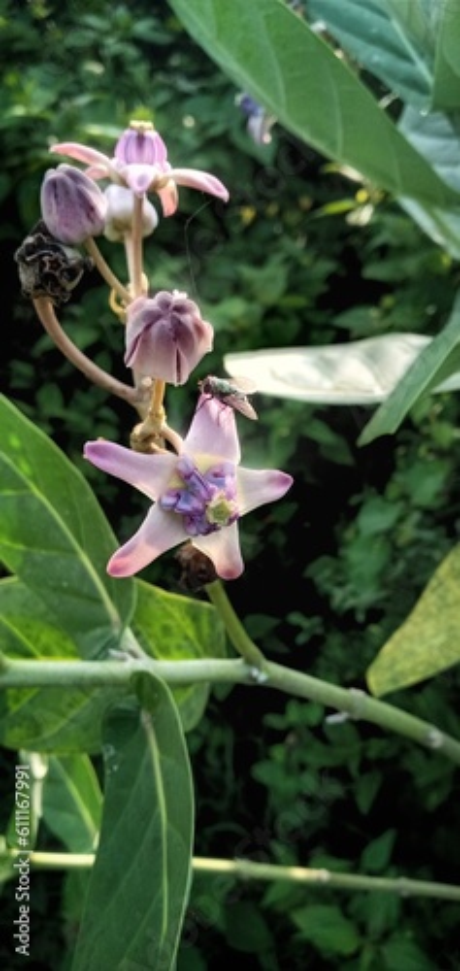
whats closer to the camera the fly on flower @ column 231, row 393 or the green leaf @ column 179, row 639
The fly on flower.

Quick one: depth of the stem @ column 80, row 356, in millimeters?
337 millimeters.

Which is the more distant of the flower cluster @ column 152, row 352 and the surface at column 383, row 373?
The surface at column 383, row 373.

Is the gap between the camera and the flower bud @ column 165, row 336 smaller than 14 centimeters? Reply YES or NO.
NO.

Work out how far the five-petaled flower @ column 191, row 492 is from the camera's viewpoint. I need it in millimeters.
321 millimeters.

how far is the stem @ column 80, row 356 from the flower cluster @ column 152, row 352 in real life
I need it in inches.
1.0 inches.

